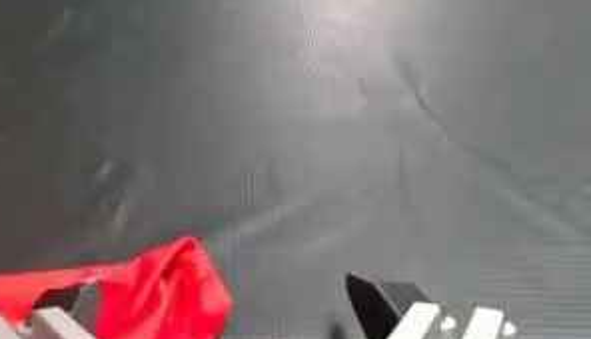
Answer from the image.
<question>What distance is pixel (x=66, y=320) from the camera at?</question>
<answer>around 175 mm</answer>
<question>What distance is pixel (x=66, y=96) from the camera at?</question>
<answer>around 347 mm</answer>
<question>What distance is pixel (x=508, y=130) from the camera at?</question>
<answer>around 336 mm</answer>
<question>What distance is pixel (x=248, y=248) from the camera at?</question>
<answer>around 269 mm</answer>
<question>What distance is pixel (x=484, y=156) from the camera at?</question>
<answer>around 320 mm</answer>
